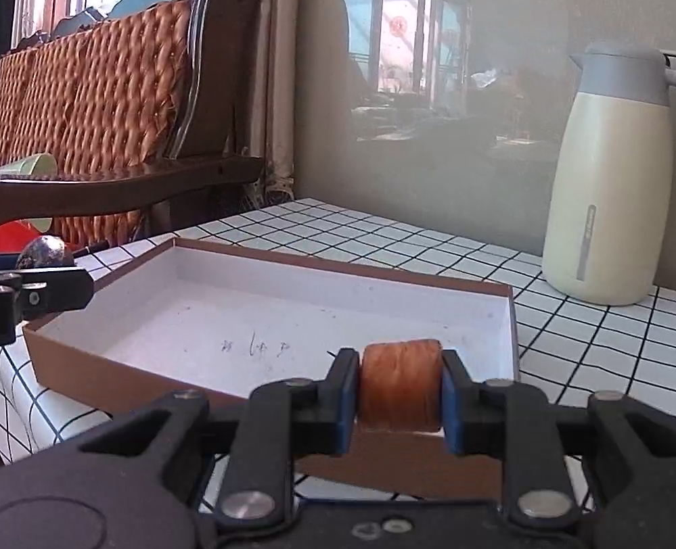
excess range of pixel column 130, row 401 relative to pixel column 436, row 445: 0.055 metres.
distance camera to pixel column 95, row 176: 0.640 metres.
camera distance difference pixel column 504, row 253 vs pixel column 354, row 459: 0.365 metres.
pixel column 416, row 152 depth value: 0.736 metres.
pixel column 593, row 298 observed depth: 0.476 metres.
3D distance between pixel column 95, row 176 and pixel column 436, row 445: 0.597 metres.
